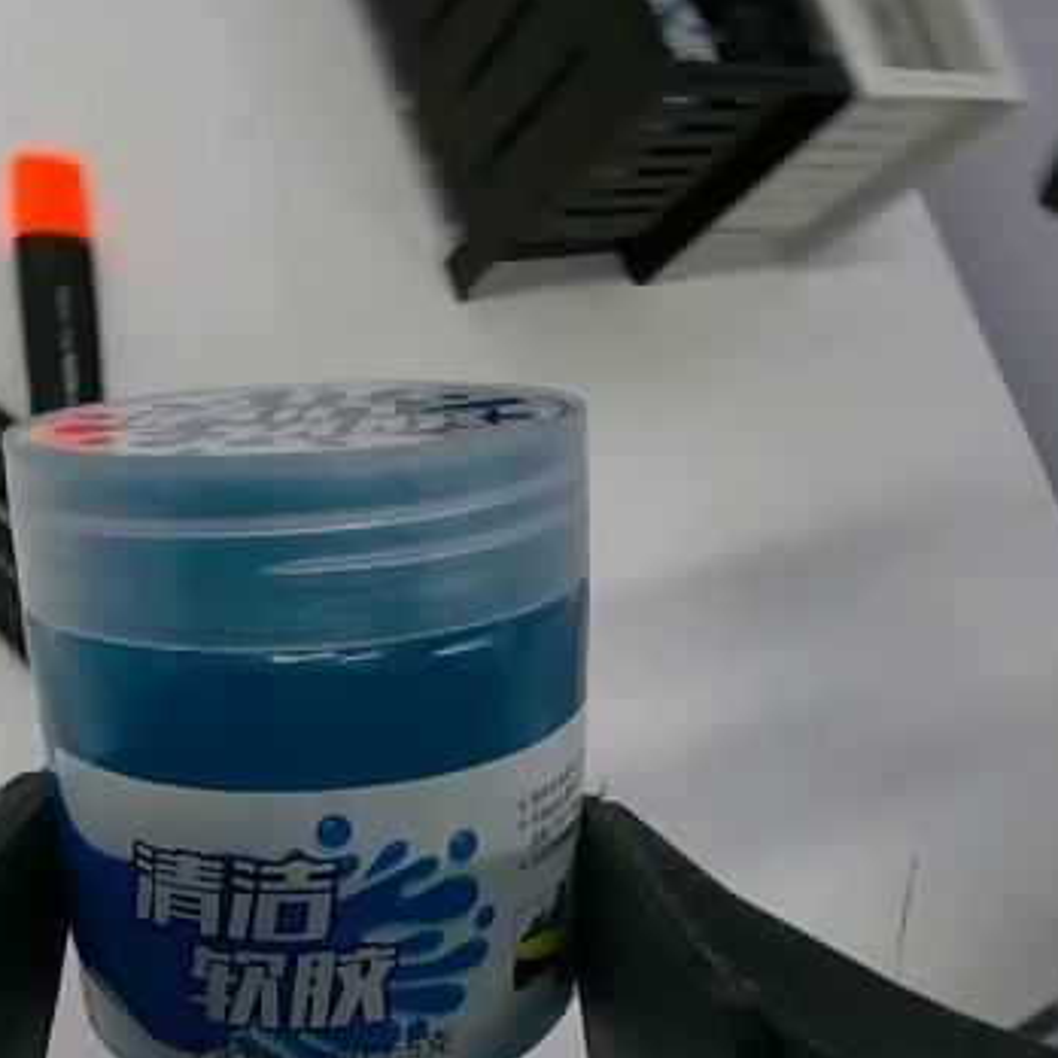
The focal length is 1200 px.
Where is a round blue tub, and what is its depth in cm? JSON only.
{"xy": [302, 737], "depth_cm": 10.9}
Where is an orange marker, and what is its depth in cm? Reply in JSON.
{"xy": [53, 266], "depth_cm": 39.9}
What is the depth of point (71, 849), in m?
0.130
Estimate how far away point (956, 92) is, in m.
0.463
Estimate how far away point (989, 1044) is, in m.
0.073
